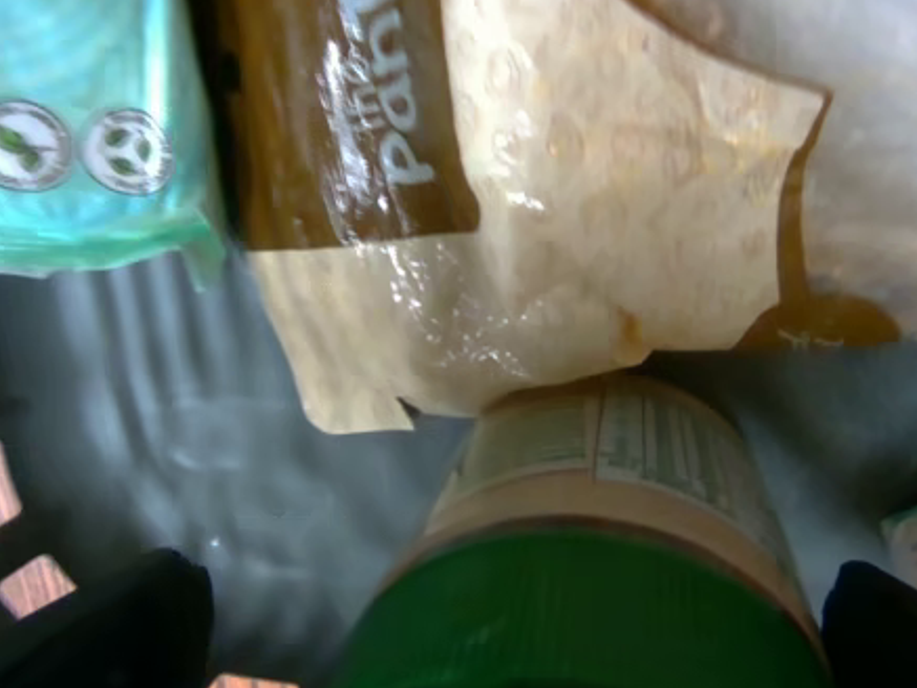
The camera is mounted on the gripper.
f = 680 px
Work out how far left or right the teal packet seen at (26, 129) is from the claw. In mm, please.
Answer: Left 69mm.
Give the vertical distance between the gripper's pointing direction and the teal packet seen at (26, 129) in the hand-mounted camera view. In mm, please.
Answer: Up 58mm.
how much further forward from the fingertips to the teal packet seen at (26, 129)
In mm, please.
Answer: Around 31mm.
